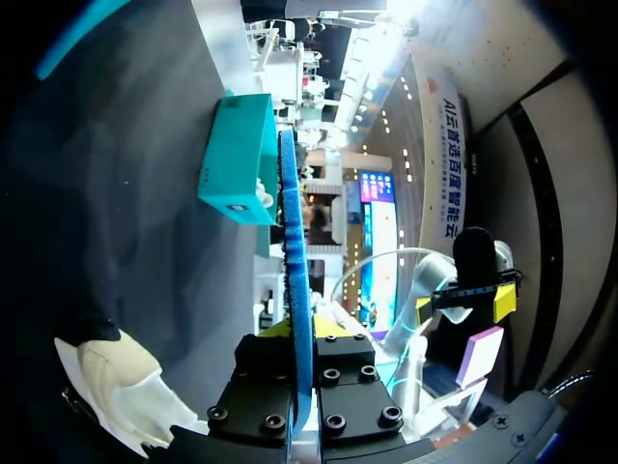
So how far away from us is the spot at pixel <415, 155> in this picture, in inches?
around 206.0 inches
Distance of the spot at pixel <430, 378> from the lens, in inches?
around 128.3 inches
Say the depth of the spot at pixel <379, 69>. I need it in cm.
around 433.9 centimeters
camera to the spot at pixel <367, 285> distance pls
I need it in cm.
around 620.4 centimeters
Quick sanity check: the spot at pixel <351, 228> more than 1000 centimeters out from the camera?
no
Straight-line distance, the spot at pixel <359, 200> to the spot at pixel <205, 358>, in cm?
around 652.2 centimeters
